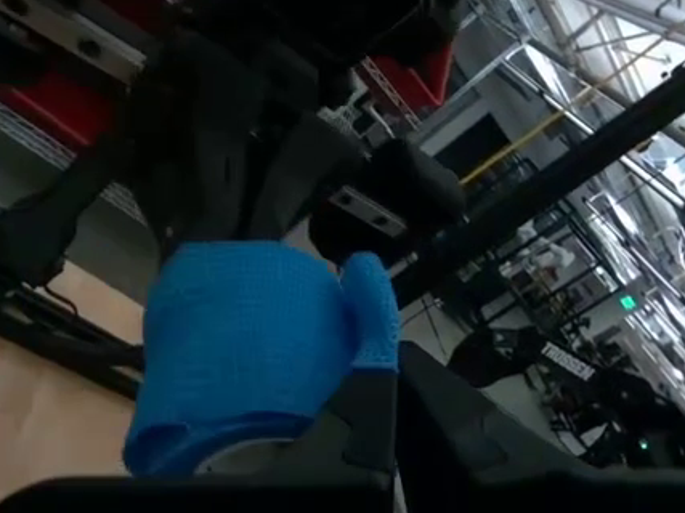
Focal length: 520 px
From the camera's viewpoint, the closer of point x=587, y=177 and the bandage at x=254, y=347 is the bandage at x=254, y=347.
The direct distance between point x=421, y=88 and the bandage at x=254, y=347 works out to 222cm.
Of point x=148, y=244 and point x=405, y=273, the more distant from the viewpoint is point x=148, y=244.
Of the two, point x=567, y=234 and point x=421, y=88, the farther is point x=567, y=234.
